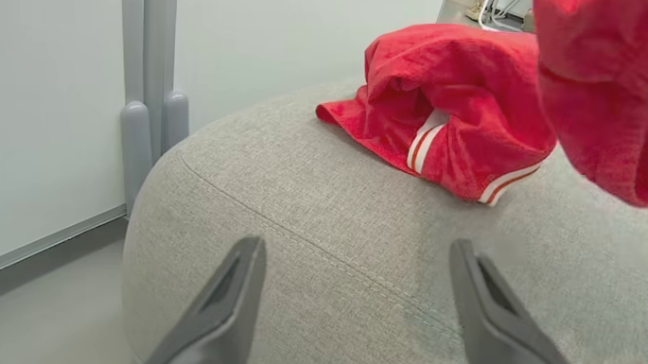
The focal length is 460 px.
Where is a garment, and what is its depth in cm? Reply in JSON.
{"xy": [442, 113], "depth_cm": 36.2}
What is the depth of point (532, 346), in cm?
7.5
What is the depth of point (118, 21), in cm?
53.0
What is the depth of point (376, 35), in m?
1.063
